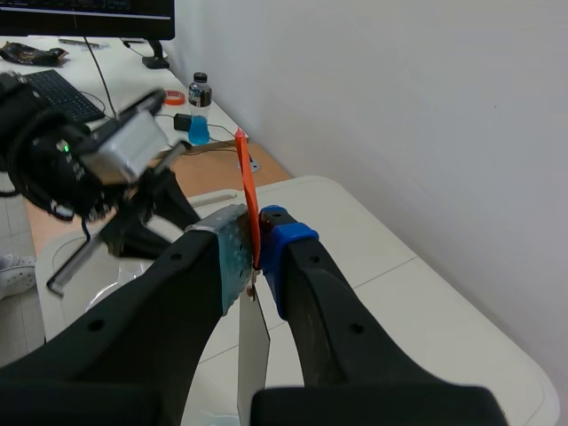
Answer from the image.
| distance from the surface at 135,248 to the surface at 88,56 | 156.4 centimeters |
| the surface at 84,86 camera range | 127.0 centimeters |
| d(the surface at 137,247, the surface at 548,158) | 57.7 centimeters |
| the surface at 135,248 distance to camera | 27.8 centimeters |
